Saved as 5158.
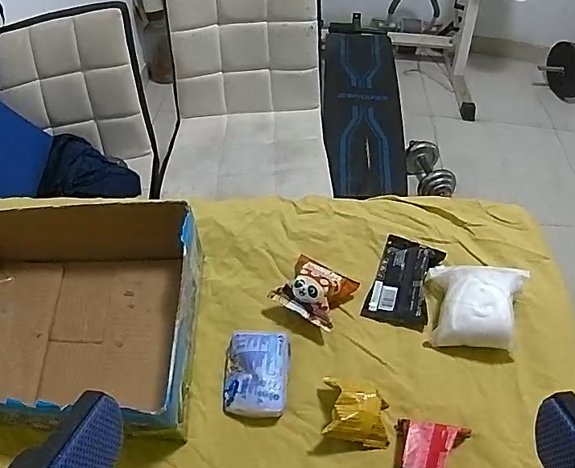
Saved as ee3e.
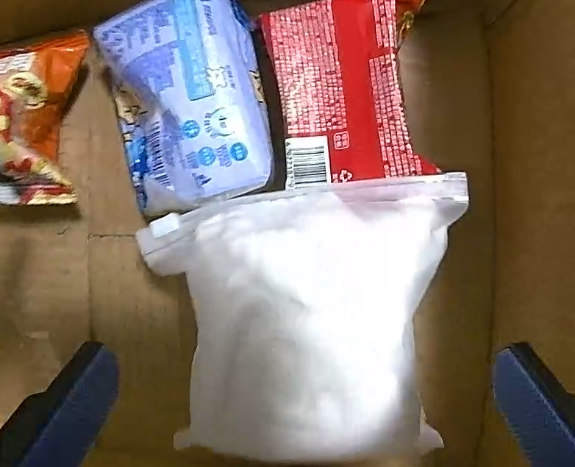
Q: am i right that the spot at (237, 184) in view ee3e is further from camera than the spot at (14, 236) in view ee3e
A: no
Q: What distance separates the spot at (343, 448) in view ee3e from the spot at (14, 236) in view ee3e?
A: 20.5 cm
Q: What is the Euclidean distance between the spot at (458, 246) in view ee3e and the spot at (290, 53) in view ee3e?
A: 11.1 cm
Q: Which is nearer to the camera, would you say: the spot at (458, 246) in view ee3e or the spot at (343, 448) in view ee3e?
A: the spot at (343, 448) in view ee3e
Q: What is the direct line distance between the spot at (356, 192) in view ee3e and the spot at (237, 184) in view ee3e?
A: 4.5 cm
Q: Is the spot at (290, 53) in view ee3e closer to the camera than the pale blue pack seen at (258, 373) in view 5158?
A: yes
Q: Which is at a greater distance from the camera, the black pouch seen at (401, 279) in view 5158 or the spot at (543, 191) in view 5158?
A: the spot at (543, 191) in view 5158
